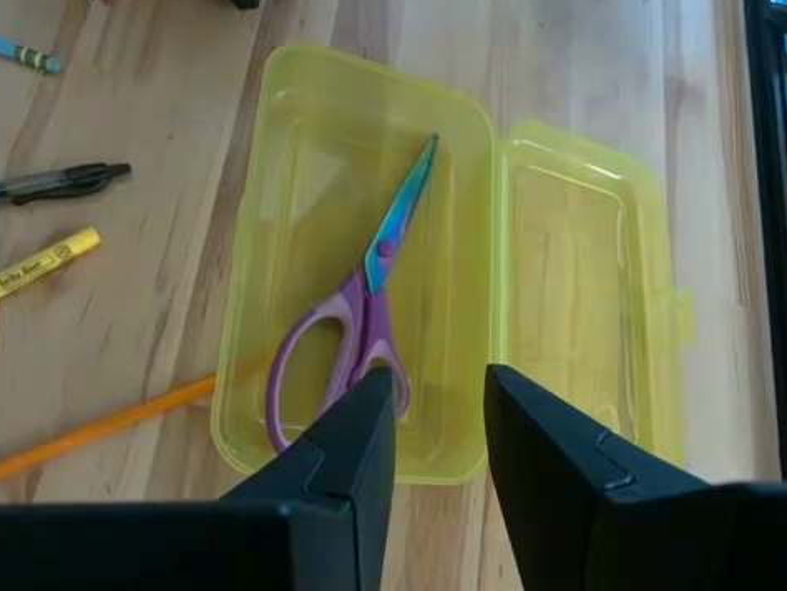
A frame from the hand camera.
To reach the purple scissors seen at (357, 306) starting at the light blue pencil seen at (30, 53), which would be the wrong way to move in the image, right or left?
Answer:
left
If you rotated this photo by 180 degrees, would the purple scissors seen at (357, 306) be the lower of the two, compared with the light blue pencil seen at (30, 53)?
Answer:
no
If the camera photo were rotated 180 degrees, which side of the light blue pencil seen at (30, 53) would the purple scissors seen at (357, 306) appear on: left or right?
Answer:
left
